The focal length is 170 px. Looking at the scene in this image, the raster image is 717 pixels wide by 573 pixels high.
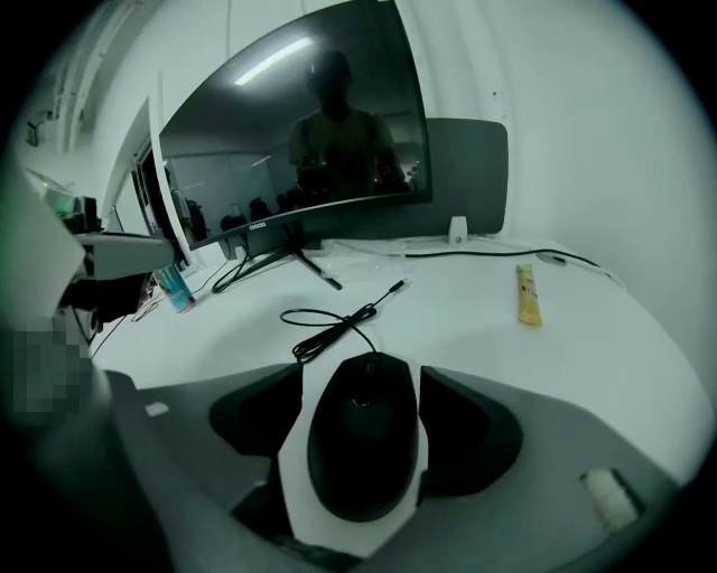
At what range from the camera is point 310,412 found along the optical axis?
113 mm

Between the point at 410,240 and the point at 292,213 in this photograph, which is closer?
the point at 292,213

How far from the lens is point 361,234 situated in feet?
1.258

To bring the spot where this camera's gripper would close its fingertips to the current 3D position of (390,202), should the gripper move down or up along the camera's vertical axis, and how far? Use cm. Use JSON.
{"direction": "up", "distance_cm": 17.3}

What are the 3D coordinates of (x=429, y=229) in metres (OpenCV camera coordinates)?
(0.150, -0.121, 0.350)

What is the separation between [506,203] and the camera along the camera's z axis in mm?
279

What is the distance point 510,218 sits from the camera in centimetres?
30.9

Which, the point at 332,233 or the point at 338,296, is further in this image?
the point at 332,233

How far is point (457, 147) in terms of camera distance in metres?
0.242

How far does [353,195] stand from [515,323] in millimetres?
268

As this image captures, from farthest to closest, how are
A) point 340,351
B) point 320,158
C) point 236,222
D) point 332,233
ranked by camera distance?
point 332,233
point 236,222
point 320,158
point 340,351

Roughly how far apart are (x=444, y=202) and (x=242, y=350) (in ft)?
1.399

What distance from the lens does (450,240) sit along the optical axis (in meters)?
0.337

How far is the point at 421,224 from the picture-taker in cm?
34.6

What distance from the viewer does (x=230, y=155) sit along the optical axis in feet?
0.710

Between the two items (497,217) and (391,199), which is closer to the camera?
(391,199)

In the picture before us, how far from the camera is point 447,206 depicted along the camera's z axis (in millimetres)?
312

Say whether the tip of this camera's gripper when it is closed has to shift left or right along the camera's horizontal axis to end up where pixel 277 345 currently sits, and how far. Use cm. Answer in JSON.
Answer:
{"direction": "left", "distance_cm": 9.1}

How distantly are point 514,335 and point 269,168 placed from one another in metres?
0.405

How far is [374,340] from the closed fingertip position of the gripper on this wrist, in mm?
65

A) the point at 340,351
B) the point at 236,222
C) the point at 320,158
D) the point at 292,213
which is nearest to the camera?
the point at 340,351

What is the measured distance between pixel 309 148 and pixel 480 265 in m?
0.328

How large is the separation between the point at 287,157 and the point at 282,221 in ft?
0.351

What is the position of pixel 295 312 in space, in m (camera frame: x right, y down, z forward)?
(-0.093, 0.039, 0.225)

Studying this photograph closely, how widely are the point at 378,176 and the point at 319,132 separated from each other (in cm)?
10.7

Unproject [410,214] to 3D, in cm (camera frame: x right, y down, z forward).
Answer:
(10.4, -15.0, 33.7)

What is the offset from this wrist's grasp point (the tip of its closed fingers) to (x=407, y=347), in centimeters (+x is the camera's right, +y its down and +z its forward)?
(5.1, 0.8, 4.8)
